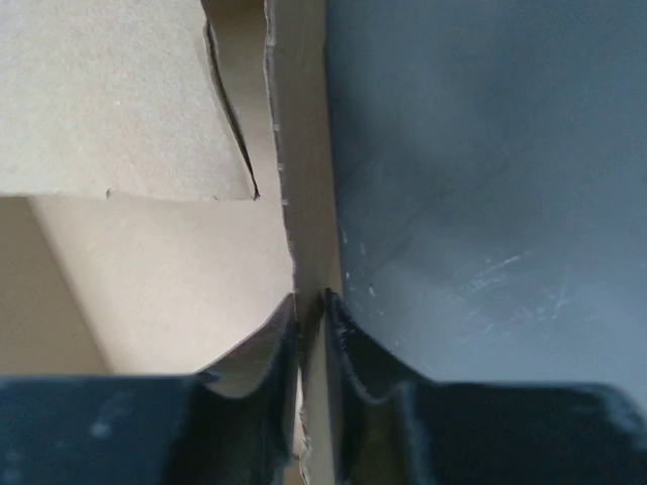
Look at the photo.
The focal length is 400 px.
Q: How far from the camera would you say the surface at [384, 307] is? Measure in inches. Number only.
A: 7.1
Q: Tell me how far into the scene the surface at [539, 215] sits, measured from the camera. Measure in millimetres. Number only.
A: 122
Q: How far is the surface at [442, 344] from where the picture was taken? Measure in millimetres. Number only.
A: 171
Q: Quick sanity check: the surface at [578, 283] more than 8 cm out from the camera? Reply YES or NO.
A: YES
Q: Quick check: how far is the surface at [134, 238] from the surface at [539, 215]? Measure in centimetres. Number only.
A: 20.6
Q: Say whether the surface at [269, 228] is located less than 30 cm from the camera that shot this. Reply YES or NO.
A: YES
